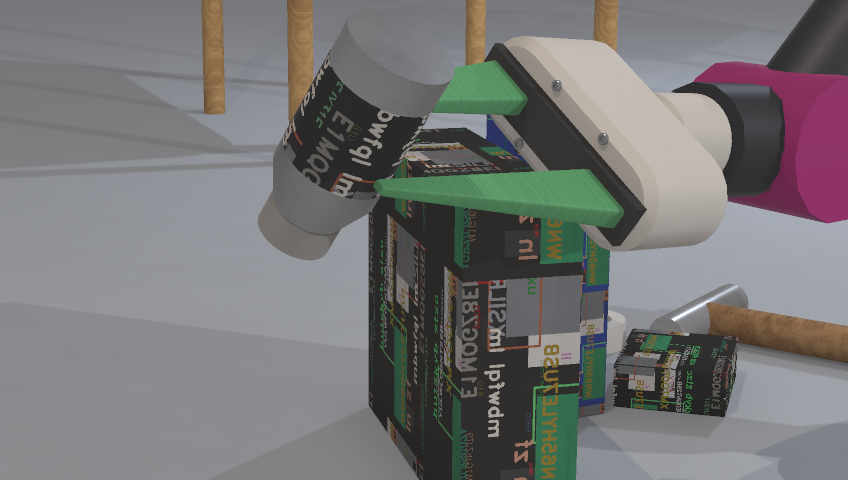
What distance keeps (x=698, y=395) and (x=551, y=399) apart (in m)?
0.21

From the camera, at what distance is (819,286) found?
1.27m

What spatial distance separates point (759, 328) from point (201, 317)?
0.41 meters

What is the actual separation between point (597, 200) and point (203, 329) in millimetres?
564

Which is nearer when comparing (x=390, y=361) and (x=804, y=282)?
(x=390, y=361)

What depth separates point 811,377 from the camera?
104.9cm

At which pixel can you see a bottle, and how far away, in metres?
(352, 130), 0.559 metres

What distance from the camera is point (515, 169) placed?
83.2 cm

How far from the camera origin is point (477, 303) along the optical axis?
76.8 centimetres

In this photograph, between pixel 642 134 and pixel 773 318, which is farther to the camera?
pixel 773 318

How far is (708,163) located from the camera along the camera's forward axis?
26.51 inches

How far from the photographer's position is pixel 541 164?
680mm

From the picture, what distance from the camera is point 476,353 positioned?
0.77 m

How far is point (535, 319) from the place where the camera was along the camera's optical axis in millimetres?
777

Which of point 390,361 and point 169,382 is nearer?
point 390,361

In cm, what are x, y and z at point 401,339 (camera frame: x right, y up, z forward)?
(-1.3, -5.6, 89.3)

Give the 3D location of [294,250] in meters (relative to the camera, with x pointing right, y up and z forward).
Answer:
(-0.049, -0.004, 0.598)

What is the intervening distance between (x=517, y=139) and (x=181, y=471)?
313mm
